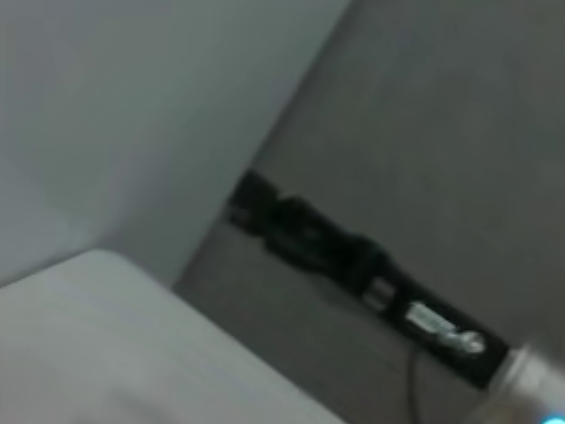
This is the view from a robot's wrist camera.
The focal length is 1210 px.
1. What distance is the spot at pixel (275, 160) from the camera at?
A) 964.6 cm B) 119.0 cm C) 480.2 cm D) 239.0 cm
B
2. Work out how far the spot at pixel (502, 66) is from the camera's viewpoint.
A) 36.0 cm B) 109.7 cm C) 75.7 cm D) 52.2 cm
B
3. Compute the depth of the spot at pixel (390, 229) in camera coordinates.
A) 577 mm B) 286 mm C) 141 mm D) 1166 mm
D
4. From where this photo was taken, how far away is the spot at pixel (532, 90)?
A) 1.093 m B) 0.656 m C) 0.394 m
A
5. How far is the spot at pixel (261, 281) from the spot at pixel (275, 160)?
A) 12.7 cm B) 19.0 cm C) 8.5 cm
A
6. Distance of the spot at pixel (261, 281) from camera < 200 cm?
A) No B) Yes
B
